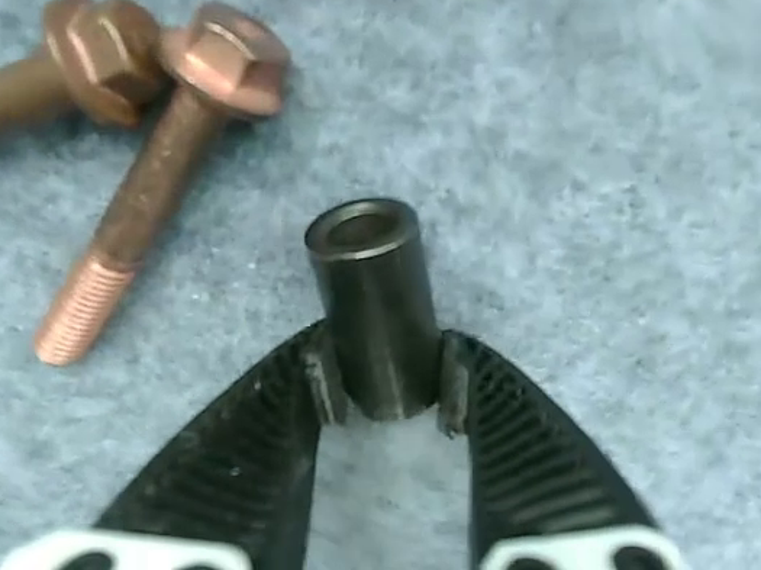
I want to know how far the dark sleeve at (x=371, y=287) is from the camera. Report lengths in mm. Leave out the unit.
=> 100
How wide is the dark sleeve at (x=371, y=287) where the fingers would close on it, in mm? Leave out the unit.
=> 17
Next: overall length of the dark sleeve at (x=371, y=287). Report lengths in mm. Leave out the unit.
=> 38
